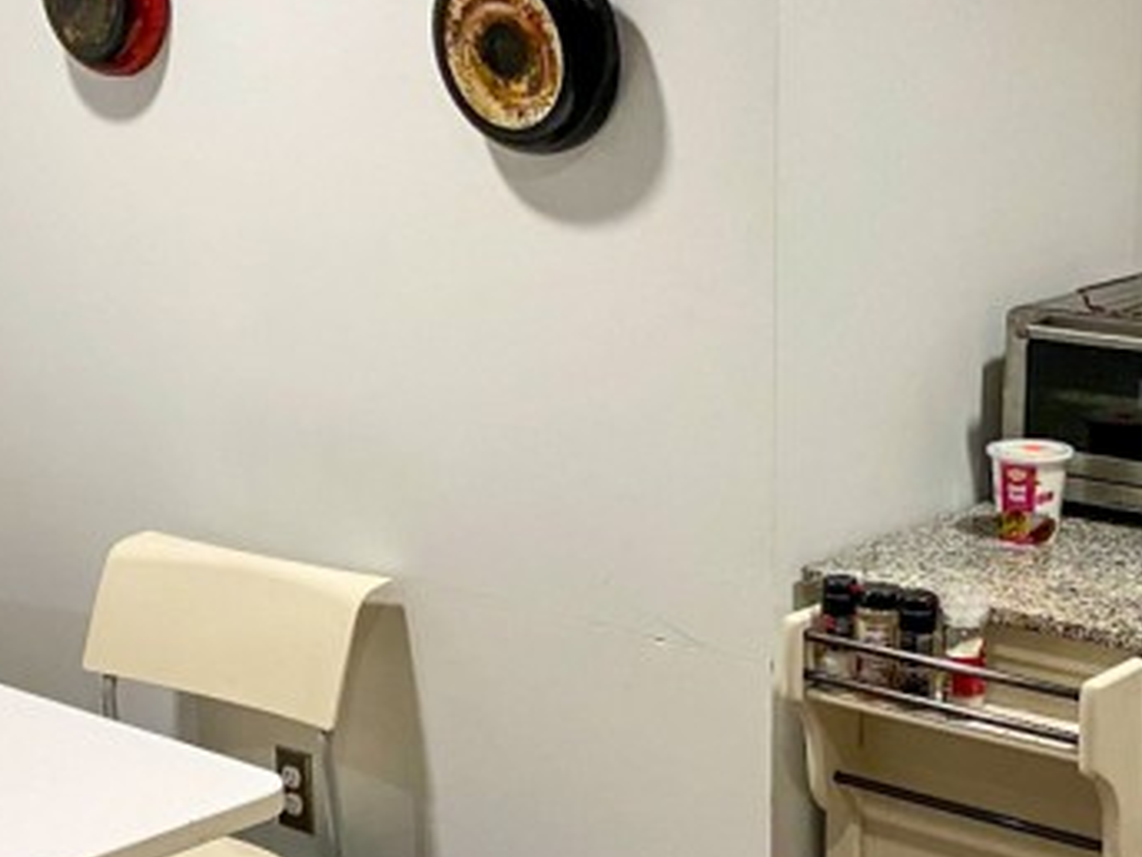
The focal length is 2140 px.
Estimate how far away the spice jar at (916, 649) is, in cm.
220.1
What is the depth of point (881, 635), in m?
2.229
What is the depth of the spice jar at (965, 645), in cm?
221.5
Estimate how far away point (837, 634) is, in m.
2.273
